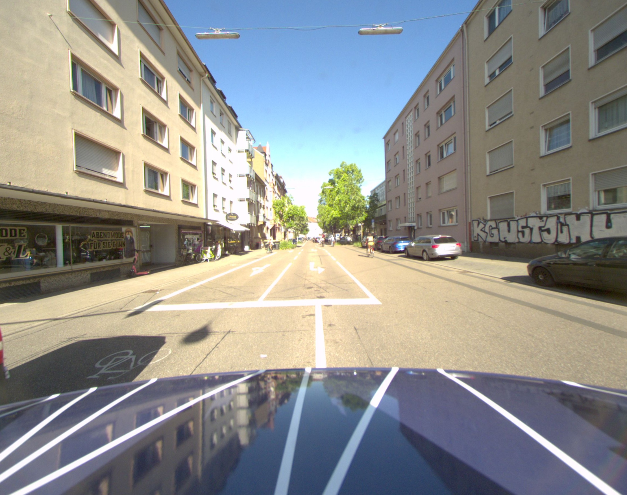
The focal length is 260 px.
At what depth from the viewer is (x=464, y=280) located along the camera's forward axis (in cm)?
948

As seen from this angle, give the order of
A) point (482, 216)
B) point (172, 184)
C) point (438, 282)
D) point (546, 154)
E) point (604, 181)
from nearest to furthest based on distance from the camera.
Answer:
point (438, 282)
point (604, 181)
point (546, 154)
point (172, 184)
point (482, 216)

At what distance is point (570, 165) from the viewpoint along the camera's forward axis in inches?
427

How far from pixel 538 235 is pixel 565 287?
7314mm

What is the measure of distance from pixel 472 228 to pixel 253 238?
26474mm

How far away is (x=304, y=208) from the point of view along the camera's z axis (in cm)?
3682

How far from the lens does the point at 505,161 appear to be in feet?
47.7

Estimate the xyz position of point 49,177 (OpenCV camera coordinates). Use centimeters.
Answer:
(-843, -221, 795)

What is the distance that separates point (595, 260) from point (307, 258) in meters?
14.7

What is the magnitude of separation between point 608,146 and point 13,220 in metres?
19.5

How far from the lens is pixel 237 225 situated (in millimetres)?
27037

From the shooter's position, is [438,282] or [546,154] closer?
[438,282]

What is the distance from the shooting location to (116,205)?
10.7 metres

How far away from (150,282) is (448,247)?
1455 centimetres

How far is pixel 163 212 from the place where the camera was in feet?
46.3

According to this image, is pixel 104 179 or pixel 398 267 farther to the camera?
pixel 398 267

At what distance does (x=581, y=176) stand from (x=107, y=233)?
2066 cm

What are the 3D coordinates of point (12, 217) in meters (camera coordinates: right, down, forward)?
(-8.37, -0.85, 6.95)

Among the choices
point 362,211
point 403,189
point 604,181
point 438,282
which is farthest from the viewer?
point 362,211

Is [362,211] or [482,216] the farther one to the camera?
[362,211]

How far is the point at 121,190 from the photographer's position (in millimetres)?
10970

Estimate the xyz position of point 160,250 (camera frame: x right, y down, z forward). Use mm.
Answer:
(-9221, 185, 15238)

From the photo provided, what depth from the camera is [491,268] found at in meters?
11.7
